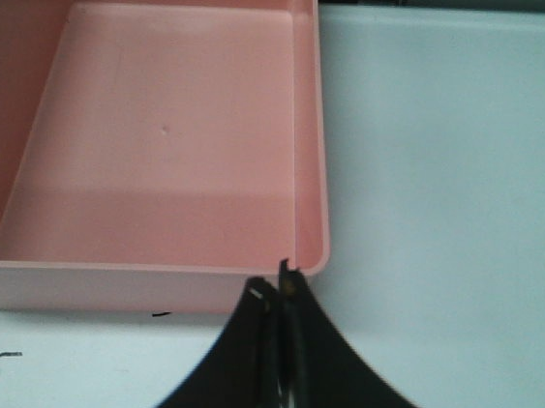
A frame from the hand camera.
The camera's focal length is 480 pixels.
From the lens, the surface at (473, 387) is about 32 centimeters away.
Measured from the camera, the surface at (135, 25) is 45 centimeters away.
The camera is separated from the surface at (3, 146) by 35 centimeters.
Relative to the camera, the surface at (151, 199) sits at a depth of 37 centimeters.
Measured from the camera, the surface at (66, 181) is 37 centimeters away.
Relative to the camera, the surface at (129, 222) sits at a depth of 36 centimeters.
The depth at the surface at (268, 346) is 9 centimeters.
